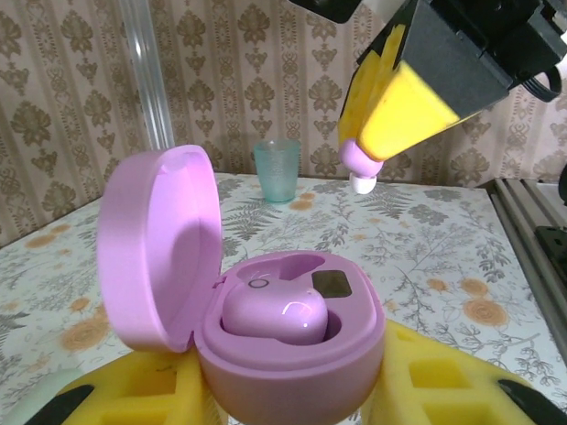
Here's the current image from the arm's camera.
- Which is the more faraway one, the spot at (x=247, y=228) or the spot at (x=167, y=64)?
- The spot at (x=167, y=64).
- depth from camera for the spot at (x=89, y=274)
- Approx. 46 cm.
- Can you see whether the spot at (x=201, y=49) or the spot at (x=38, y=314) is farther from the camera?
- The spot at (x=201, y=49).
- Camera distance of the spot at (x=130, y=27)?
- Approx. 75 cm.
